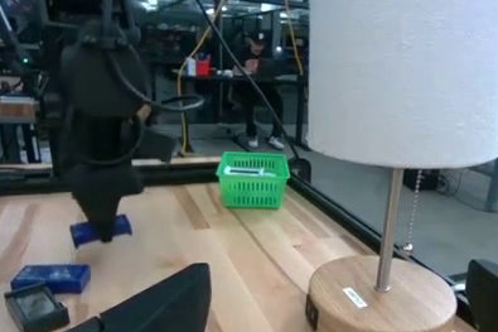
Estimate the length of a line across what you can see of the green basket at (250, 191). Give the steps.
True size ≈ 10.1 cm
Edge pixels: (219, 178), (284, 182)
Size in the image = √((284 - 219)² + (182 - 178)²) = 65 px
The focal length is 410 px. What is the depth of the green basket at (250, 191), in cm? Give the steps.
Distance = focal length · true size / size in the image = 410 · 10.1 / 65 = 63.7 cm
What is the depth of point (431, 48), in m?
0.250
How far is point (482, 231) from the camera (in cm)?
288.2
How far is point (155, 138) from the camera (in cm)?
45.5
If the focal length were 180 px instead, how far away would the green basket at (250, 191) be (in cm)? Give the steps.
Distance = focal length · true size / size in the image = 180 · 10.1 / 65 = 28.0 cm
